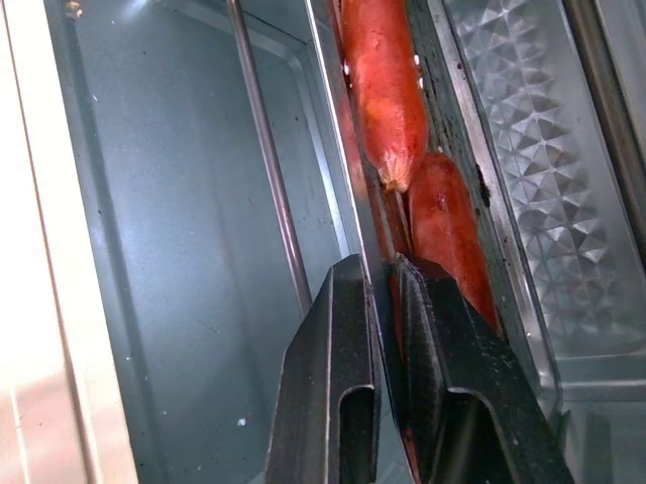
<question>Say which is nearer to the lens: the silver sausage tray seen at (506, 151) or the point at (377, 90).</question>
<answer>the point at (377, 90)</answer>
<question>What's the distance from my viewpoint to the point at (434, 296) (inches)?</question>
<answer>2.9 inches</answer>
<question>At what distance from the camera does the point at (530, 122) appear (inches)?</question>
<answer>7.5 inches</answer>
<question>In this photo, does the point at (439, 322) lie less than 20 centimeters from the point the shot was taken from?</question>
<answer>yes</answer>
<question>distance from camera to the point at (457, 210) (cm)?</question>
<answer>11.7 centimeters</answer>
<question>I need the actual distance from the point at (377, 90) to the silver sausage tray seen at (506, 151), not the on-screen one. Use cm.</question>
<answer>11.9 centimeters</answer>
